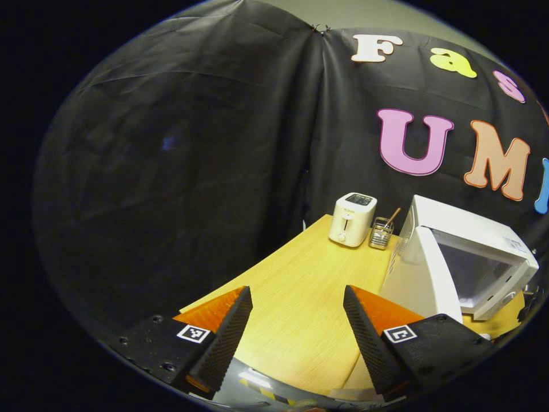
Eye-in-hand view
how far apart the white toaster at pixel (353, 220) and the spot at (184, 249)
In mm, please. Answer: 524 millimeters
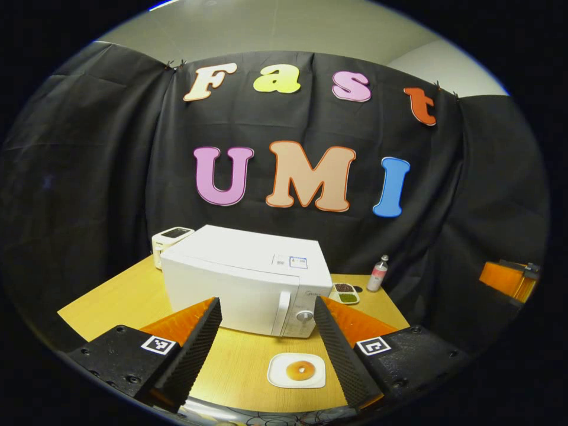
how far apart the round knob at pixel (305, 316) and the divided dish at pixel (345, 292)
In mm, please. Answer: 361 millimeters
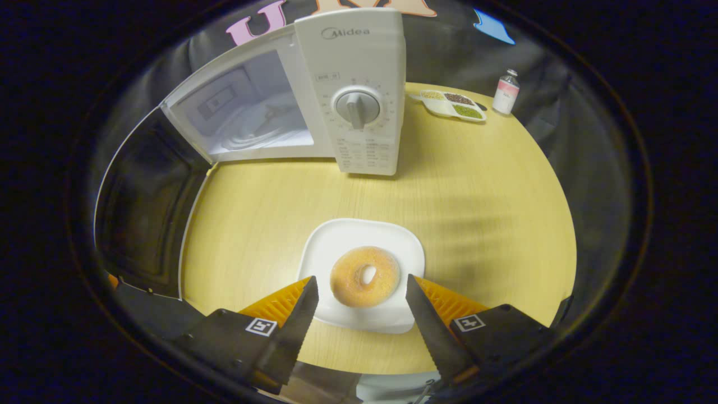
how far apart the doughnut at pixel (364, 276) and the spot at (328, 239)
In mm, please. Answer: 74 millimeters
